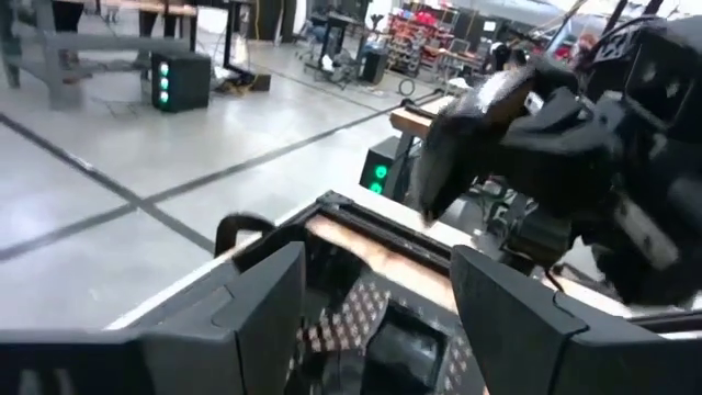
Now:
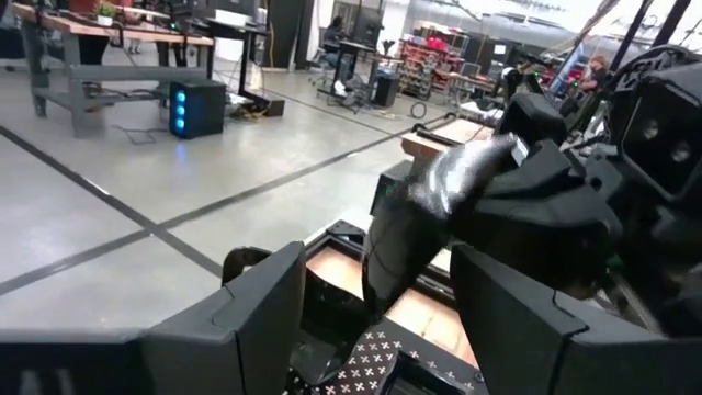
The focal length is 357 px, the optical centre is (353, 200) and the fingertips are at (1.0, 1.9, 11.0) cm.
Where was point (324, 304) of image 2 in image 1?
[316, 263]
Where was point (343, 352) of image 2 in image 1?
[338, 300]
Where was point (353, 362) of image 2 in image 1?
[347, 309]
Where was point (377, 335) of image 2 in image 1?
[369, 286]
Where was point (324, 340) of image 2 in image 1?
[319, 291]
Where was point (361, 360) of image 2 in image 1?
[354, 308]
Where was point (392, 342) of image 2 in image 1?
[383, 293]
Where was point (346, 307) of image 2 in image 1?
[337, 264]
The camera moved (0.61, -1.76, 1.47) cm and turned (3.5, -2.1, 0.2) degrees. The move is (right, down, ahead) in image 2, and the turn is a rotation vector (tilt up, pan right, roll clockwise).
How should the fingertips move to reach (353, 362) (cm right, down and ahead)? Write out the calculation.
In image 1: (347, 309)
Lens distortion: small
With the camera's turn undone = (347, 309) rotated by (-3.5, 2.1, -0.2) degrees = (361, 333)
Shift in y = 333 − 362 = -29 px
Pixels from centre = 333 − 200 = 133 px
Depth = (focal length × move down − pixels from centre × move ahead) ÷ shift = (357 × (-1.76) − 133 × 1.47) ÷ (-29) = (-628.32 − 195.51) ÷ (-29) = -823.83 ÷ (-29) = 28.4 cm
Right of the camera = (x − centre x) × depth ÷ focal length = (353 − 353) × 28.4 ÷ 357 = 0.0 cm
Down from the camera = (y − centre y) × depth ÷ focal length = (362 − 200) × 28.4 ÷ 357 = 12.9 cm
Offset = (right, down, depth) − fingertips = (0.0, 12.9, 28.4) − (1.0, 1.9, 11.0) = (-1.0, 11.0, 17.4) cm
If I closed now, would that point be between the fingertips? no
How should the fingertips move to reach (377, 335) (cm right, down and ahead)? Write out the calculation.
In image 1: (369, 286)
Lens distortion: small
With the camera's turn undone = (369, 286) rotated by (-3.5, 2.1, -0.2) degrees = (383, 310)
Shift in y = 310 − 335 = -25 px
Pixels from centre = 310 − 200 = 110 px
Depth = (focal length × move down − pixels from centre × move ahead) ÷ shift = (357 × (-1.76) − 110 × 1.47) ÷ (-25) = (-628.32 − 161.7) ÷ (-25) = -790.02 ÷ (-25) = 31.6 cm
Right of the camera = (x − centre x) × depth ÷ focal length = (377 − 353) × 31.6 ÷ 357 = 2.1 cm
Down from the camera = (y − centre y) × depth ÷ focal length = (335 − 200) × 31.6 ÷ 357 = 11.9 cm
Offset = (right, down, depth) − fingertips = (2.1, 11.9, 31.6) − (1.0, 1.9, 11.0) = (1.1, 10.0, 20.6) cm
If I closed now, would that point be between the fingertips? no
